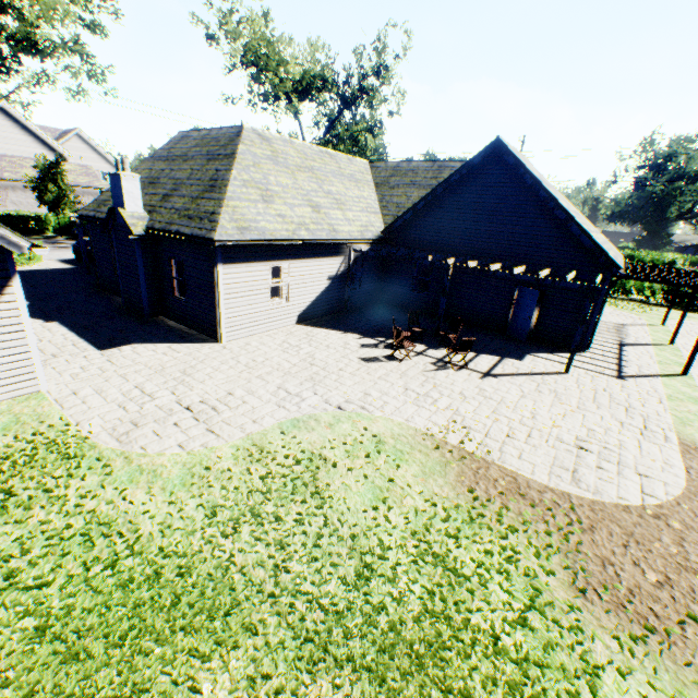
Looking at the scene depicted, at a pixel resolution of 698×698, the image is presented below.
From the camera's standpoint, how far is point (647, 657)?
407 cm

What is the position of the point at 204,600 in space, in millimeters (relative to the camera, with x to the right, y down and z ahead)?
(-1745, 3036, 4215)

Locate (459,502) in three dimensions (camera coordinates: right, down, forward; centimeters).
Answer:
(193, 267, 609)

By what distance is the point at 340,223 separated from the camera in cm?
1598

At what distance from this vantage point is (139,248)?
12.8 meters

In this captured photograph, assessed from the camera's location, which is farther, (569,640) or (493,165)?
(493,165)

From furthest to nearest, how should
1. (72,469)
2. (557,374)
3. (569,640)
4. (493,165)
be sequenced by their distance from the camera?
1. (493,165)
2. (557,374)
3. (72,469)
4. (569,640)

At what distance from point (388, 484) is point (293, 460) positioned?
1855 mm

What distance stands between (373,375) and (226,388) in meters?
4.23

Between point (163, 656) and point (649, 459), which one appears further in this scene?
point (649, 459)

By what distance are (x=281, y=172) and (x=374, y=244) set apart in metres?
5.39

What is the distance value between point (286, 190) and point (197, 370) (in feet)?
29.1

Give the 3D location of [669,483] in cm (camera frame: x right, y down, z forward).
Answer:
(642, 270, 700)

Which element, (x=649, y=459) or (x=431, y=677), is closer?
(x=431, y=677)

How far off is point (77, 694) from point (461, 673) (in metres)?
3.83

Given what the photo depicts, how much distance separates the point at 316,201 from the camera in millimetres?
15797

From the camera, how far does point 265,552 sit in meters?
4.86

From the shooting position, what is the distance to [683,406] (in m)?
10.4

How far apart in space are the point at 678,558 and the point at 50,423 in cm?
1148

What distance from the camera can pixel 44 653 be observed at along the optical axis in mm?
3615

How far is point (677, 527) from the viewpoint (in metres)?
5.95

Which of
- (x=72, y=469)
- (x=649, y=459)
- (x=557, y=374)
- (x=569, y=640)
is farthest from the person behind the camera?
(x=557, y=374)

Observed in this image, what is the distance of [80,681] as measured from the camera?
345 cm
